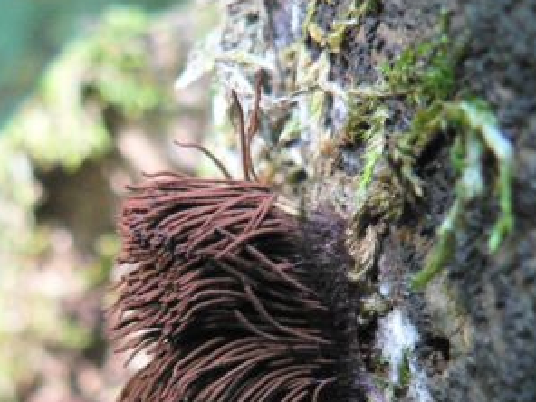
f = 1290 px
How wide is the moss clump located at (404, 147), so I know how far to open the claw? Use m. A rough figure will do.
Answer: 0.01 m
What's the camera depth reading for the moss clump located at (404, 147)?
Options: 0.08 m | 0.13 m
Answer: 0.08 m
